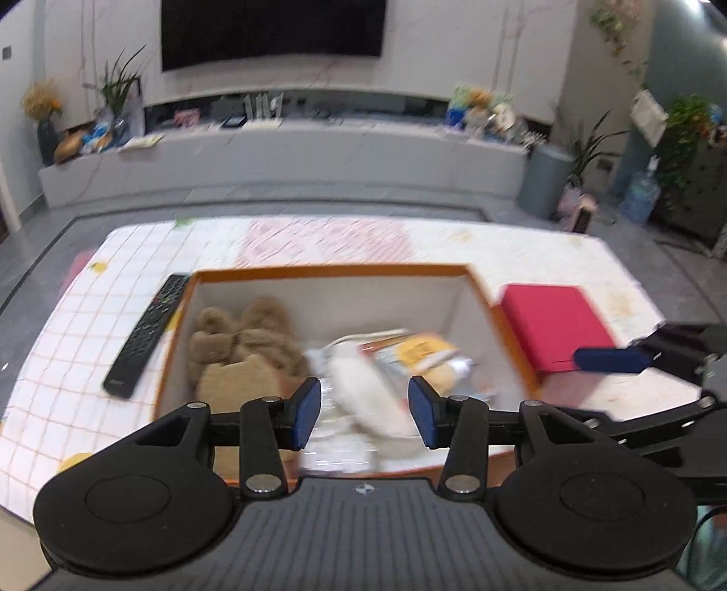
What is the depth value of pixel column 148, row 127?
It's roughly 5.3 feet from the lens.
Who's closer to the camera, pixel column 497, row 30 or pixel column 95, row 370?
Pixel column 95, row 370 is nearer.
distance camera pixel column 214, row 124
Looks like 5.4 feet.
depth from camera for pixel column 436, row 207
5.5 feet, roughly.
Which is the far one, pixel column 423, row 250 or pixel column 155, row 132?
Farther: pixel column 155, row 132
